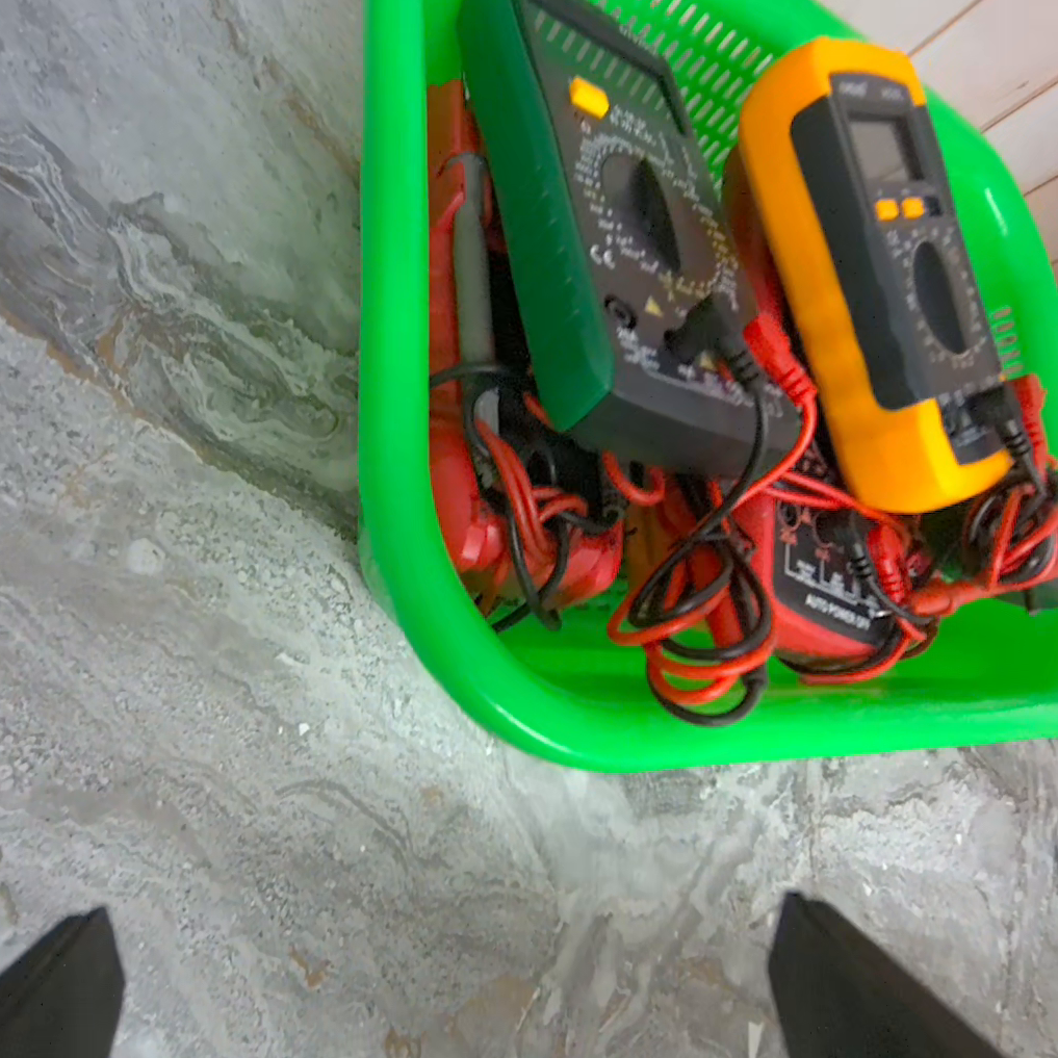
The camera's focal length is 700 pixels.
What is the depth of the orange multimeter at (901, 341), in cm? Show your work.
True size ≈ 13.7 cm
Opposite edges: (804, 45), (955, 503)
Apparent size = √((955 - 804)² + (503 - 45)²) = 482 px
Distance from the camera = focal length · true size / apparent size = 700 · 13.7 / 482 = 19.9 cm
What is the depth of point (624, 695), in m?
0.177
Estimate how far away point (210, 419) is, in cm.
22.7
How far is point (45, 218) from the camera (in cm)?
21.3
